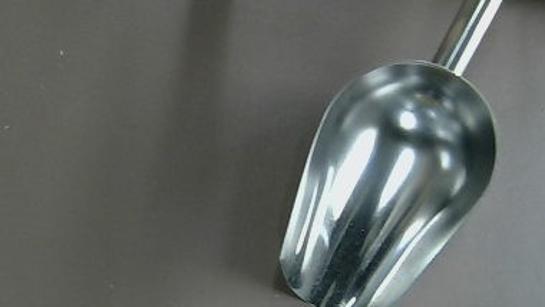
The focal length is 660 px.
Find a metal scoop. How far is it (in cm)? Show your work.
Position in the image: (399, 167)
Endpoints: (367, 73), (493, 161)
Apparent size = √((493 - 367)² + (161 - 73)²) = 154 px
Real size ≈ 8.4 cm
Depth = focal length · real size / apparent size = 660 · 8.4 / 154 = 36.0 cm
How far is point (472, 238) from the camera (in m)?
0.399
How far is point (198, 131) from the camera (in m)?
0.403
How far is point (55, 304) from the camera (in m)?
0.393
